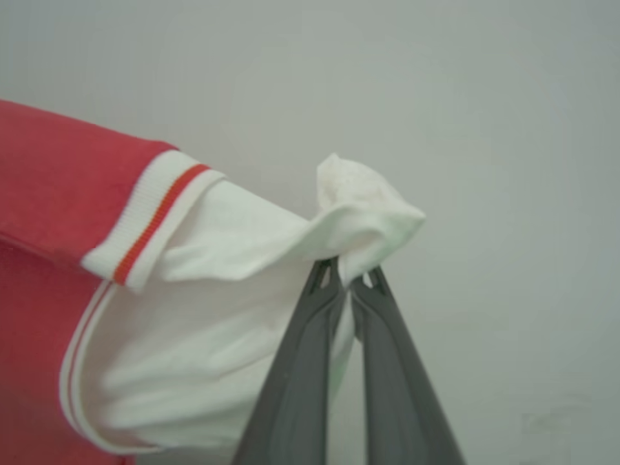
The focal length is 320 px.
Question: Please tell me the depth of point (361, 112) as seen from the camera. Use centimetres.
Answer: ~31 cm.

Question: What's the length of the vector from point (418, 312) to point (39, 30) (centimetres)?
Answer: ~48 cm.

Question: What distance is point (39, 30) from the camera at (centimetres)?
Answer: ~29 cm.

Question: Point (427, 119) is less than 60 cm from camera, true? Return a boolean.
Answer: True

Question: Check whether the distance from the camera to point (503, 383) exceeds 20 cm. Return a boolean.
Answer: True

Question: So how far away from us is point (474, 335) in this picture (centimetres)?
Answer: ~39 cm.

Question: Compute the norm of the vector from point (454, 283) to point (503, 383). Use centimetres.
Answer: ~16 cm.

